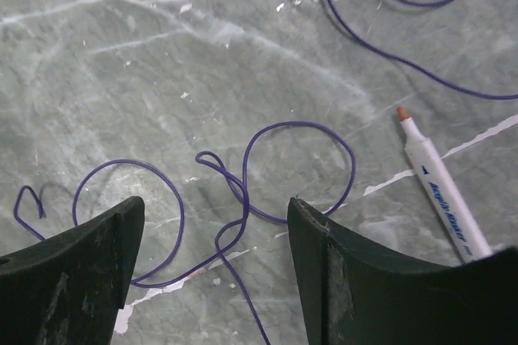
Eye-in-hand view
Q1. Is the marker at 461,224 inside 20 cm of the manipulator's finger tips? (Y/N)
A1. Y

